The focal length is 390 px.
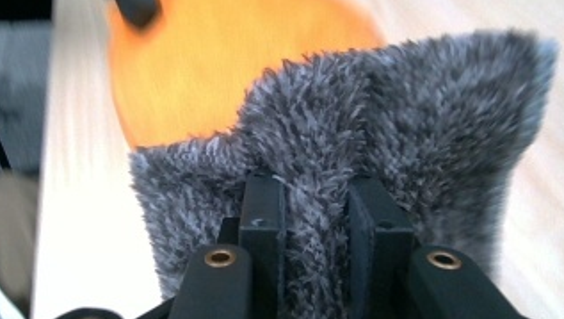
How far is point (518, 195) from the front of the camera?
0.204m

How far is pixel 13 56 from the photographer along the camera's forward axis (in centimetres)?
141.4

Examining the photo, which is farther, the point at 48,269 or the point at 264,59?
the point at 48,269

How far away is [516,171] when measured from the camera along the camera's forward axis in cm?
21.3

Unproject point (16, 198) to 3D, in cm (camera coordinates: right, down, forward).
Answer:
(-20.9, 3.1, 29.5)

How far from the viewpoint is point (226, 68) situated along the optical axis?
5.13 inches

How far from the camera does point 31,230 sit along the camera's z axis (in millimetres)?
282

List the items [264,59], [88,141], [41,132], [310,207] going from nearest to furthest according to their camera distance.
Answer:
[310,207] < [264,59] < [88,141] < [41,132]

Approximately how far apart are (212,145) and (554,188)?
0.199 meters

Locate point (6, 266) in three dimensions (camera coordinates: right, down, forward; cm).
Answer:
(-19.7, 7.6, 26.6)

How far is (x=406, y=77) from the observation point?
90 millimetres

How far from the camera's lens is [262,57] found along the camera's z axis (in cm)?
13.1

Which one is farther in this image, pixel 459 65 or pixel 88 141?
pixel 88 141

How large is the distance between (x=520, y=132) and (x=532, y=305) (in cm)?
11.6

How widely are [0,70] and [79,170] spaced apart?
1.498 m

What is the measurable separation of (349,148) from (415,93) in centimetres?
2.0

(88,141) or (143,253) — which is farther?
(88,141)

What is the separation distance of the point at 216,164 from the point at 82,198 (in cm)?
15.1

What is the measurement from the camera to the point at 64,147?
0.754ft

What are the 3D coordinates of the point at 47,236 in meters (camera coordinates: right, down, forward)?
(-0.120, 0.039, 0.192)

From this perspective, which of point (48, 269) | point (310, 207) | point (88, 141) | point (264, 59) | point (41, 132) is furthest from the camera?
point (41, 132)

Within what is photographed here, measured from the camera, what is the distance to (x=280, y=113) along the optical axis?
3.38 inches
